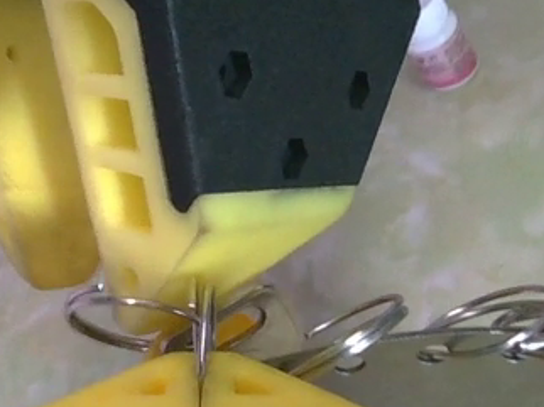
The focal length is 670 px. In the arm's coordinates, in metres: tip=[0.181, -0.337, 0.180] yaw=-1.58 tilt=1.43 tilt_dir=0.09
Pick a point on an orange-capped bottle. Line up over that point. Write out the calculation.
Orange-capped bottle: pixel (438, 37)
Where the gripper would land: (200, 345)
Gap right in the image ≈ 0.042 m
Gap up in the image ≈ 0.216 m
Image right, in the arm's axes = (cos(yaw), sin(yaw)) = (cos(-1.58), sin(-1.58)) = (-0.009, -1.000)
Image up, in the arm's axes = (-sin(yaw), cos(yaw)) = (1.000, -0.009)
Move = gap right × image right + gap up × image up = 0.042 × (-0.009, -1.000) + 0.216 × (1.000, -0.009) = (0.216, -0.044) m
Goal = tip + move = (0.181, -0.337) + (0.216, -0.044) = (0.397, -0.381) m
Distance to move = √(0.216² + (-0.044)²) = 0.220 m
Lined up before the move (within 0.02 m)? 0.220 ≥ 0.02, so no
